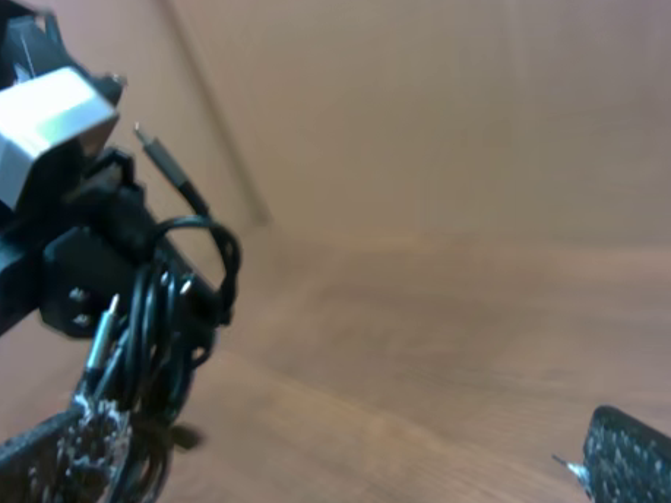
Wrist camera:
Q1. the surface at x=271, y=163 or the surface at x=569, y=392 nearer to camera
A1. The surface at x=569, y=392

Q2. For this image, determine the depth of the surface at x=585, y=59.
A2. About 54.7 centimetres

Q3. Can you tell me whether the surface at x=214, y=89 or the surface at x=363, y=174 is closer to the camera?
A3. The surface at x=363, y=174

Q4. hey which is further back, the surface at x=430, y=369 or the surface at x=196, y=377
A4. The surface at x=196, y=377

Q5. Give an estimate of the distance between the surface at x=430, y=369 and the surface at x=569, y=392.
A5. About 15.8 centimetres

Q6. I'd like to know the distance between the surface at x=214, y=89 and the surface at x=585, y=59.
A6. About 77.6 centimetres

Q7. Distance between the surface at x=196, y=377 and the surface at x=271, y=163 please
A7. About 52.0 centimetres

